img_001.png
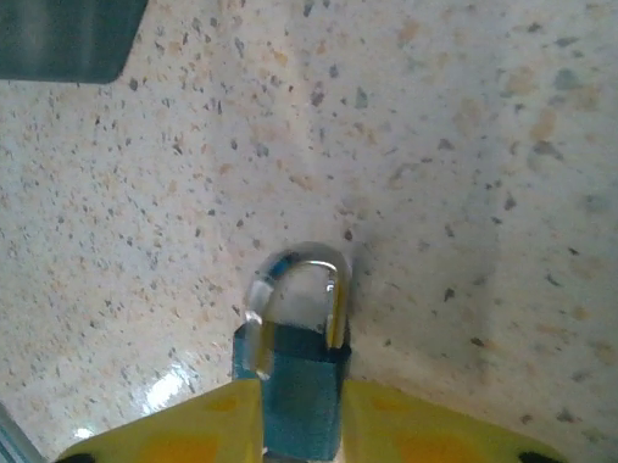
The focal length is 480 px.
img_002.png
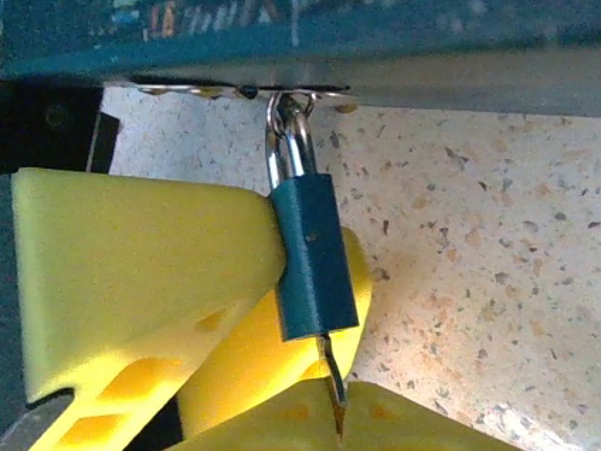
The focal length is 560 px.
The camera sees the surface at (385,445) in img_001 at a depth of 67 millimeters.
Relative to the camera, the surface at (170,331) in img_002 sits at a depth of 78 millimeters.
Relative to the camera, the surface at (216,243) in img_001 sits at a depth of 118 millimeters.
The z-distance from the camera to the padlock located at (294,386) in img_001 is 98 millimeters.
